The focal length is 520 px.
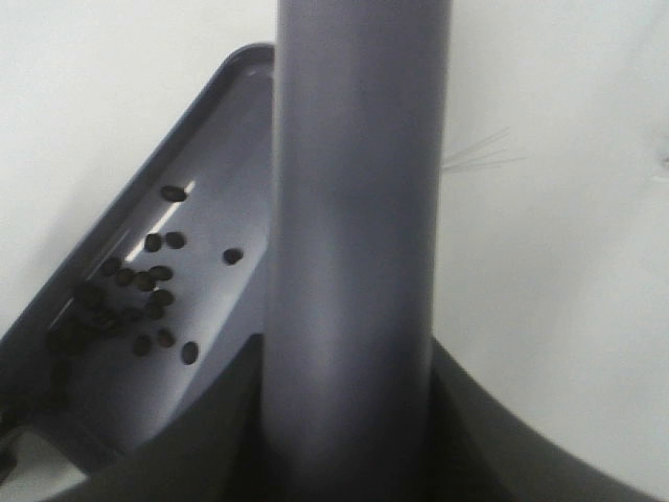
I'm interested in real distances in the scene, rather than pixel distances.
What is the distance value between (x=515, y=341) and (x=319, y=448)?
0.184 meters

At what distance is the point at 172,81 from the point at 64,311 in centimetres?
13.3

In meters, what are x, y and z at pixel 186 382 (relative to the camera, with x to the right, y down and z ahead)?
(-0.075, 0.075, 0.265)

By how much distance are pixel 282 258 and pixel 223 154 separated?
190 millimetres

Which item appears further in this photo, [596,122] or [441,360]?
[596,122]

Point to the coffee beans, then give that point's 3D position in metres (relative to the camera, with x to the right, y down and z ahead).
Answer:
[146, 283], at (-0.098, 0.026, 0.273)

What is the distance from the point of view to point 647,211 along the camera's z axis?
254 millimetres

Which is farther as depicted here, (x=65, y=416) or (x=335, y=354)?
(x=65, y=416)

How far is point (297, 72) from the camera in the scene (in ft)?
0.328

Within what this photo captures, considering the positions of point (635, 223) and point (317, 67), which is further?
point (635, 223)

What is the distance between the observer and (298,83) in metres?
0.100

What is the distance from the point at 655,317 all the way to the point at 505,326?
70 millimetres

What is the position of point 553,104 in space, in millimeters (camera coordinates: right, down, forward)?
(109, -64, 262)

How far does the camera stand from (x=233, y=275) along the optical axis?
0.269 metres

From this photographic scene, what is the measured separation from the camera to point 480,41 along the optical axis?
26.8cm

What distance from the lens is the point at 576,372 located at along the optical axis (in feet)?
0.816

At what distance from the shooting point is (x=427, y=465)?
7.9 cm

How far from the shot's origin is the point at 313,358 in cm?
9.4
